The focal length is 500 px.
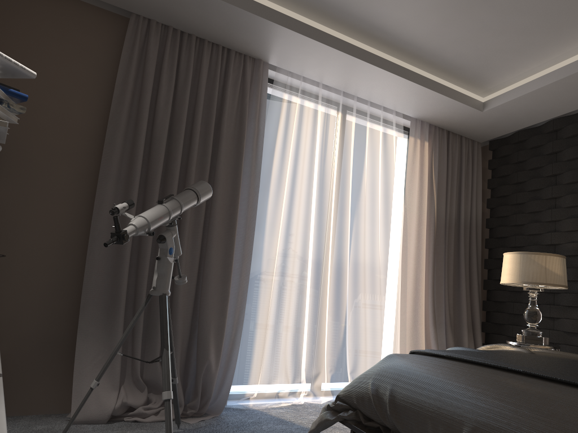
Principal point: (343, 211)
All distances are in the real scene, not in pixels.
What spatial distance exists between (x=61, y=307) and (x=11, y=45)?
1.56 metres

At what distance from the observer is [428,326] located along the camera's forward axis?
173 inches

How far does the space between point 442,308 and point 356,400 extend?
7.85ft

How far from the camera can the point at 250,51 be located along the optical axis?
3.59 m

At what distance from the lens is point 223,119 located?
3.46 meters

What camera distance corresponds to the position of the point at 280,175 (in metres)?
3.76

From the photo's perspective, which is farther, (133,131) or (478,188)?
(478,188)

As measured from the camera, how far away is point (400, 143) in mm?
4533

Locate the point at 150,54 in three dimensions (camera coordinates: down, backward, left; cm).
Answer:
(-102, -323, 125)

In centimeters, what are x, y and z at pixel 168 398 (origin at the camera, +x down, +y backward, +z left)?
(87, -230, 81)

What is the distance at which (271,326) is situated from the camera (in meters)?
3.68

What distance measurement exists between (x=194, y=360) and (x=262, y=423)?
0.59 metres

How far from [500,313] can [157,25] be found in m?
3.64

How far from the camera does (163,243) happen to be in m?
2.56

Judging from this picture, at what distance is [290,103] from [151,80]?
105 cm

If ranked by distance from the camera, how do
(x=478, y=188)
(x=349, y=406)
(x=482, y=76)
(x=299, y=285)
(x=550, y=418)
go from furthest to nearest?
(x=478, y=188) > (x=482, y=76) > (x=299, y=285) > (x=349, y=406) > (x=550, y=418)

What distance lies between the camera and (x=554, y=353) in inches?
91.8

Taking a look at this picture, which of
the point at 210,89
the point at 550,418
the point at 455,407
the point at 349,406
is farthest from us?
the point at 210,89

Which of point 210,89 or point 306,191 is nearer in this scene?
point 210,89

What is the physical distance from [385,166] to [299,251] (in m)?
1.17

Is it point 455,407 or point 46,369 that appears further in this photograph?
point 46,369

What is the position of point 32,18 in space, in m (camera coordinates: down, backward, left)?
(-1.16, -2.97, 1.86)

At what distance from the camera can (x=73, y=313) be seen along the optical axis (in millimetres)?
2955
